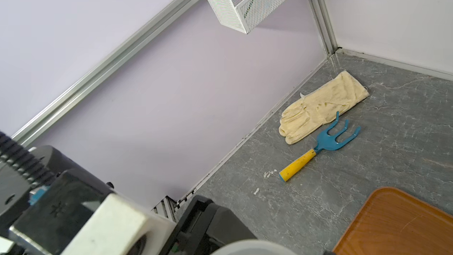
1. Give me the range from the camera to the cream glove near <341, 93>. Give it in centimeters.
approx. 65.9 centimeters
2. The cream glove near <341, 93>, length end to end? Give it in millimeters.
approx. 244 millimeters
